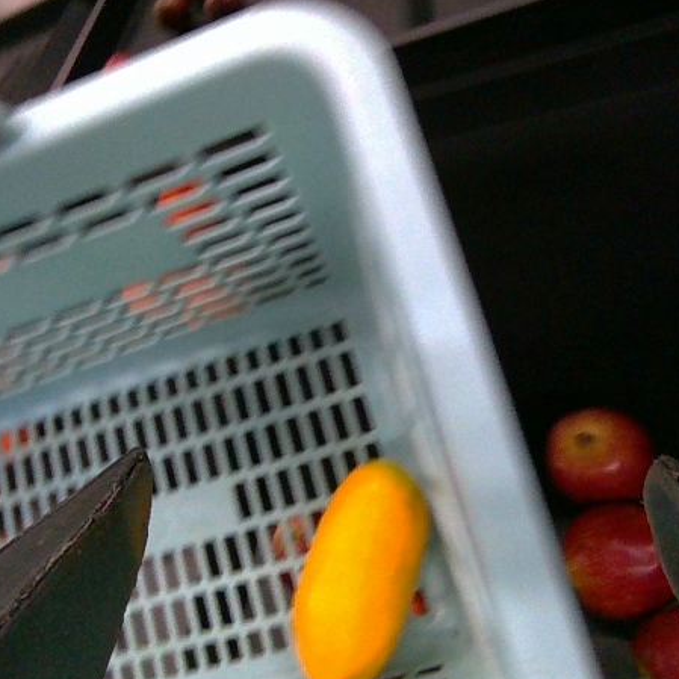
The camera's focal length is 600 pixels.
end effector to the basket at column 194, row 260 axial - 19 cm
gripper lateral delta to the basket at column 194, row 260 - 8 cm left
TCP to the smooth yellow-orange oval mango at column 353, row 598 along tool axis - 11 cm
up-down alignment to the smooth yellow-orange oval mango at column 353, row 598, tool frame - 18 cm down
